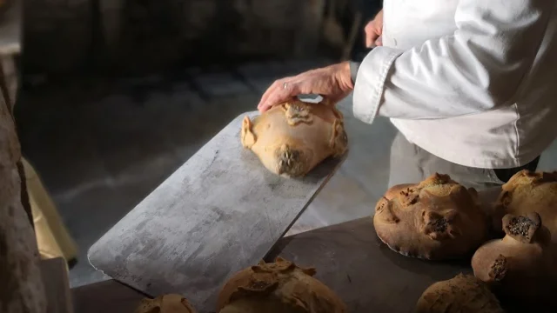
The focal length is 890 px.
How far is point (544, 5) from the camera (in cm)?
151.0
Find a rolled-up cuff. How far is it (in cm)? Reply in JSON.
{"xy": [372, 82], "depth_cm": 163.0}
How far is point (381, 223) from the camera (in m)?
1.555
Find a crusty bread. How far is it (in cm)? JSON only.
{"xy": [432, 219], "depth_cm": 148.3}
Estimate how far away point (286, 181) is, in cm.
174.1
